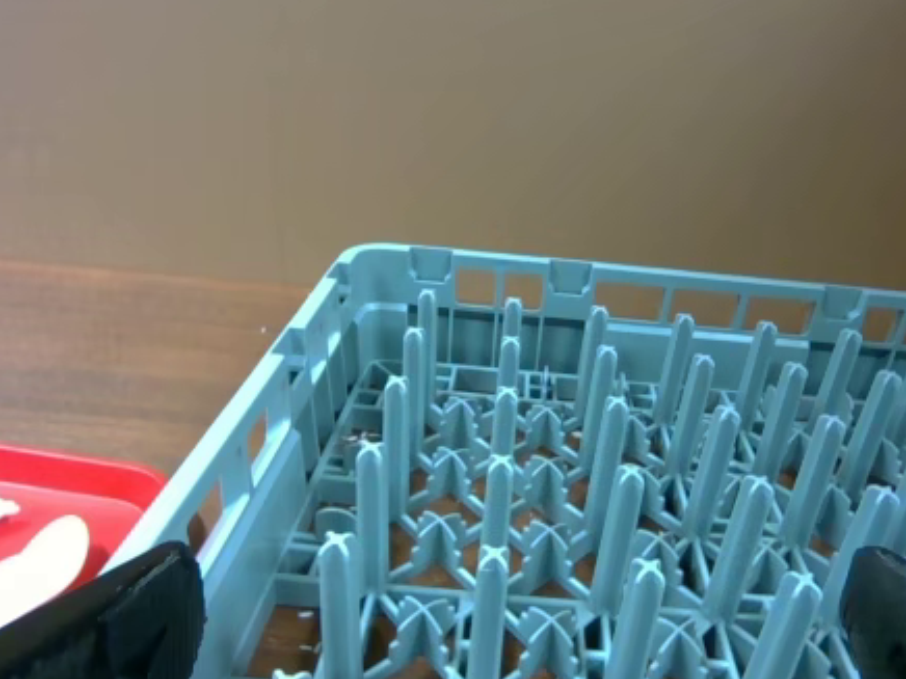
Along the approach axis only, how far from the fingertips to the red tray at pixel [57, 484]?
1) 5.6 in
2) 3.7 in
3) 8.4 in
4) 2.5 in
3
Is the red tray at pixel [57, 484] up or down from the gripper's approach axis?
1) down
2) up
1
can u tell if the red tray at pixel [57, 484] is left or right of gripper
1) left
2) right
1
